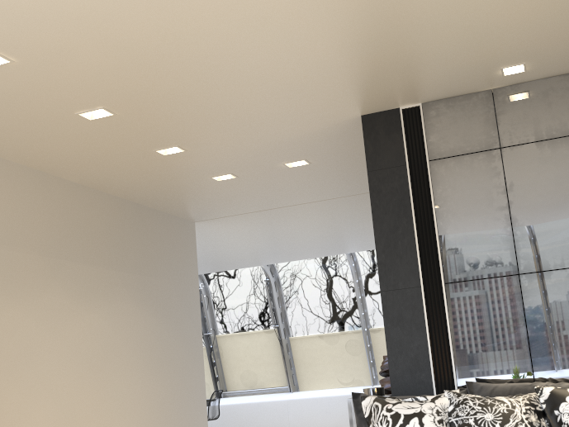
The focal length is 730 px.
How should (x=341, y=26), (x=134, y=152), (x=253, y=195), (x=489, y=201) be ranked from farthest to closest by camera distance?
(x=253, y=195) > (x=134, y=152) > (x=489, y=201) > (x=341, y=26)

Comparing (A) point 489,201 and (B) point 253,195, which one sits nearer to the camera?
(A) point 489,201

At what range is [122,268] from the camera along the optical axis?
275 inches

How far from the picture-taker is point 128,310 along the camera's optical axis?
22.9ft

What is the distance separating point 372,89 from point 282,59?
2.74 feet

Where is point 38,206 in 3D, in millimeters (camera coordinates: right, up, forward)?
(-1992, 58, 6002)

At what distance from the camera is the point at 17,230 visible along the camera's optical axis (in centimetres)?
573

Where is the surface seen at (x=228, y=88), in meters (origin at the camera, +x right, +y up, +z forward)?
(-0.36, 0.80, 4.72)

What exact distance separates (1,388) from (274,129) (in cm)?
274

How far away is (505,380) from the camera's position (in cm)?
473

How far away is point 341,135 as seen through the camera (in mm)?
5848

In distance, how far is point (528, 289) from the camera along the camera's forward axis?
15.7 feet

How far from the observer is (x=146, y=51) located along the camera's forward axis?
411cm

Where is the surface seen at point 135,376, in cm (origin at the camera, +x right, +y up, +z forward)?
(-140, -153, 689)

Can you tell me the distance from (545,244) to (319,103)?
1.80 meters

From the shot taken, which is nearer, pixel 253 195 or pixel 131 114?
pixel 131 114

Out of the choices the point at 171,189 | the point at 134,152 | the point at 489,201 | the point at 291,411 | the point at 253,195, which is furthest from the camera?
the point at 291,411

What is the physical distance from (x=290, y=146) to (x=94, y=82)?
197 cm

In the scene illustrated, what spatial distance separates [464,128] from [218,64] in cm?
184

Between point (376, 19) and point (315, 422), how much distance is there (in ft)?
33.2

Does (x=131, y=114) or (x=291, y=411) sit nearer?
(x=131, y=114)

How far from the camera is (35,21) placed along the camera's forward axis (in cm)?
369

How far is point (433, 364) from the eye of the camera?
4918mm
